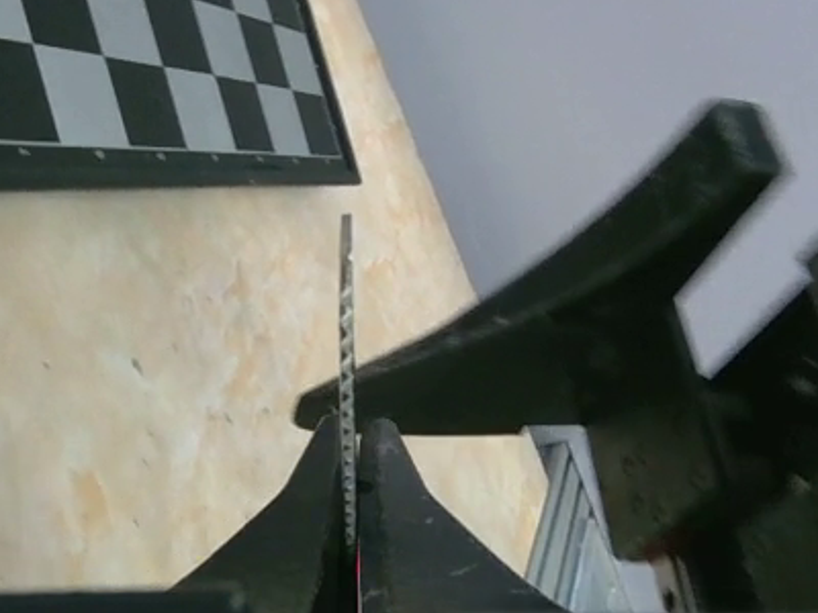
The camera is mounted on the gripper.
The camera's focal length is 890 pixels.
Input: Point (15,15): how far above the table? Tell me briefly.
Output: Measured up from the table, point (15,15) is at 0.8 inches.
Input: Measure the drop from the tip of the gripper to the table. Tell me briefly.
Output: The tool tip's height over the table is 6.1 inches.
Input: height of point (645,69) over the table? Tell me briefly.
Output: Point (645,69) is 6.4 inches above the table.
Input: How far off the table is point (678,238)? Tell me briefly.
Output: Relative to the table, the height of point (678,238) is 8.2 inches.
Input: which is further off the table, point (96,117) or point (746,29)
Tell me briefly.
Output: Of point (96,117) and point (746,29), point (746,29) is higher.
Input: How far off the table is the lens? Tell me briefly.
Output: The camera is 9.0 inches above the table.
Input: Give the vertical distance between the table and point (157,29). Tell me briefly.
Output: Measured up from the table, point (157,29) is at 0.8 inches.
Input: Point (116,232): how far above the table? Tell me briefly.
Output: Point (116,232) is 0.0 inches above the table.
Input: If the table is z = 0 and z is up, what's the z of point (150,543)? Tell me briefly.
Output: Measured up from the table, point (150,543) is at 0.0 inches.
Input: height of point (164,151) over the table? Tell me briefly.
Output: Measured up from the table, point (164,151) is at 0.8 inches.
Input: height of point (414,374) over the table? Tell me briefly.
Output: Measured up from the table, point (414,374) is at 5.6 inches.
